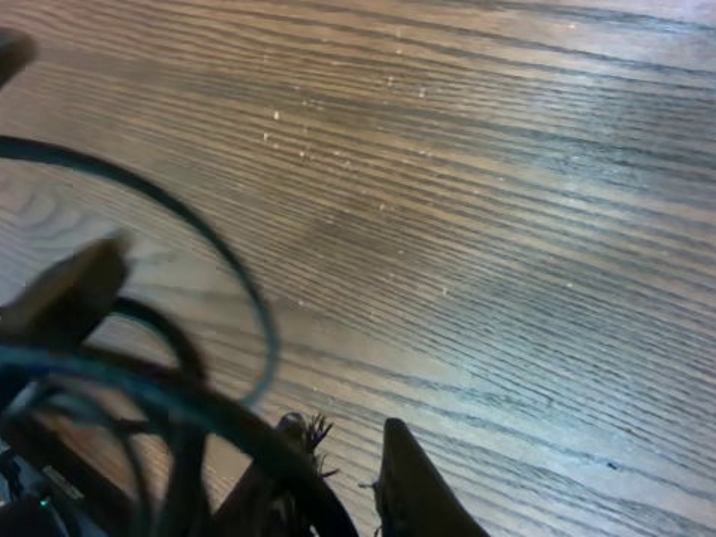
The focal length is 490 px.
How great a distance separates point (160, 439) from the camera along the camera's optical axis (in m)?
0.308

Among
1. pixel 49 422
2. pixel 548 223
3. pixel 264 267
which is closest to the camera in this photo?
pixel 548 223

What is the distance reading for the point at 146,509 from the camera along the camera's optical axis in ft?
1.104

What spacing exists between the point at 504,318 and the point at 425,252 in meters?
0.036

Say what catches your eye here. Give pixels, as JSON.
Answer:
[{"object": "black cord", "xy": [203, 410]}]

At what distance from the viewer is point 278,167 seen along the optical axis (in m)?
0.204

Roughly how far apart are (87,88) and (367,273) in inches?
7.60

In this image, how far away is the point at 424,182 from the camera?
0.563 ft

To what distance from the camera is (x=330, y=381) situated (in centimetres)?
21.8

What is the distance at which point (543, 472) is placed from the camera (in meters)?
0.174

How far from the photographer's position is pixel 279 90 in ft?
0.636

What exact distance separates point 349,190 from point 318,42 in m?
0.056

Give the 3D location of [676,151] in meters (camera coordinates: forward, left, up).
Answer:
(0.131, -0.087, 0.032)

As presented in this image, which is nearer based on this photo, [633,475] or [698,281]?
[698,281]

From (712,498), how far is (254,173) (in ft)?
0.658

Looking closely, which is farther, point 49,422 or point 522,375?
point 49,422

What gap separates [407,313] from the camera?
188 millimetres

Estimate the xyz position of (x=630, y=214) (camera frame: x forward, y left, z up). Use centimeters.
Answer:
(14.0, -7.9, 1.6)
